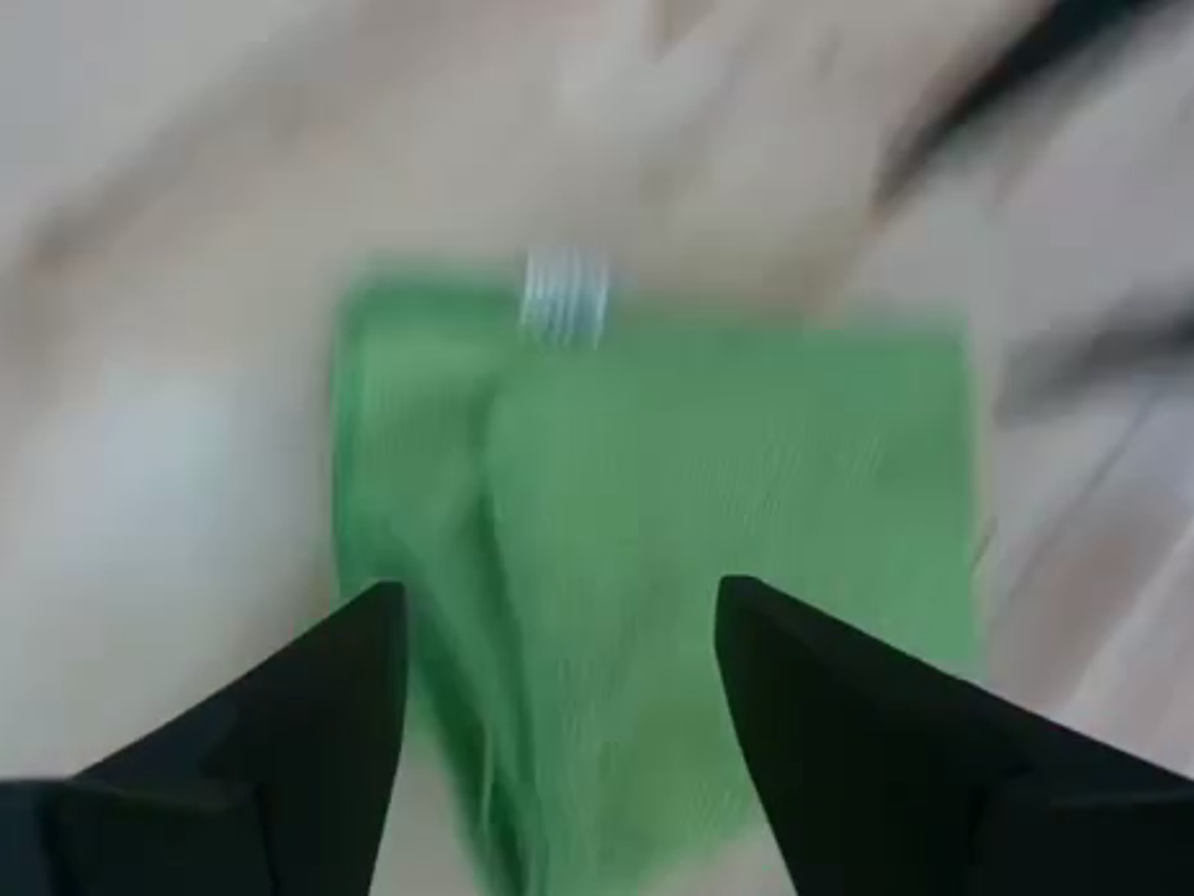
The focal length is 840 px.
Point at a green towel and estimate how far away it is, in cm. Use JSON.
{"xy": [572, 477], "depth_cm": 16.9}
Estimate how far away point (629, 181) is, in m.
0.211
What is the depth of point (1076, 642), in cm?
23.4
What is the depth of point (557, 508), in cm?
16.7
